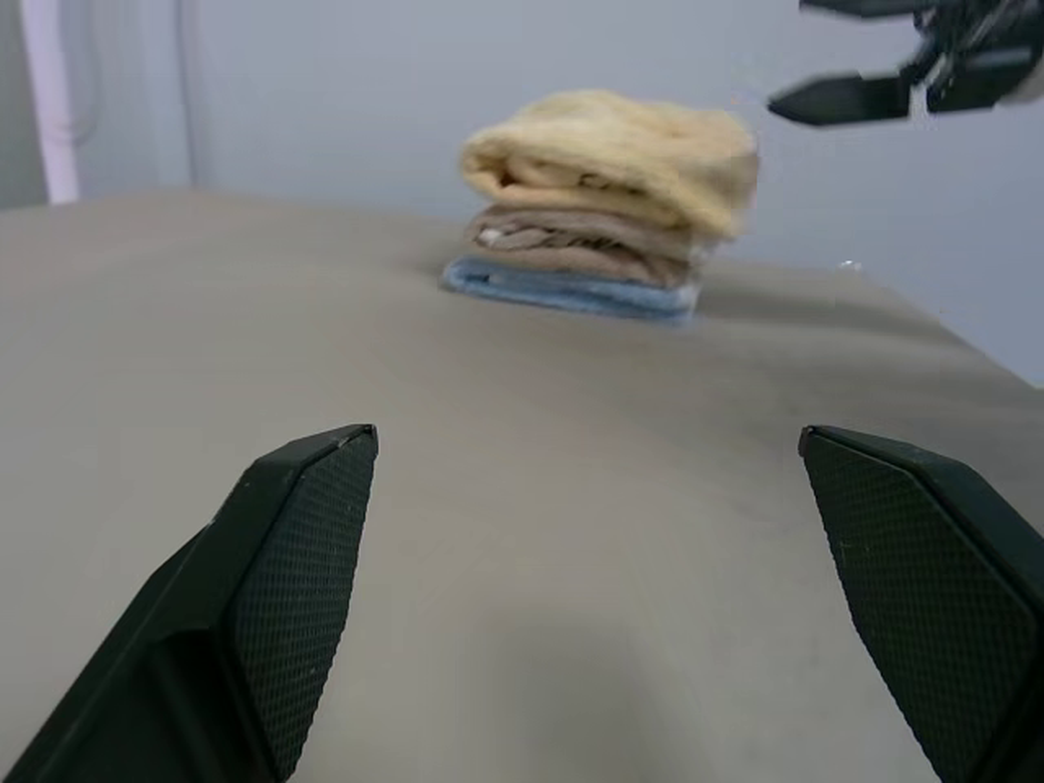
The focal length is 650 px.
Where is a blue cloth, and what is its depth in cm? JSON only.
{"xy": [561, 291], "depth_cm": 41.0}
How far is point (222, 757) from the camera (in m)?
0.061
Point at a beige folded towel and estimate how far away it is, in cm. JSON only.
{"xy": [571, 238], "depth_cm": 39.3}
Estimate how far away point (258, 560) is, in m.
0.064
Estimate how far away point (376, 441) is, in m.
0.103
